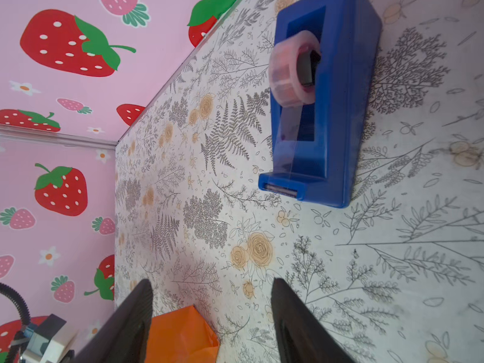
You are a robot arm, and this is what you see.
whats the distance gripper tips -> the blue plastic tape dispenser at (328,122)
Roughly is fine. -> about 0.13m
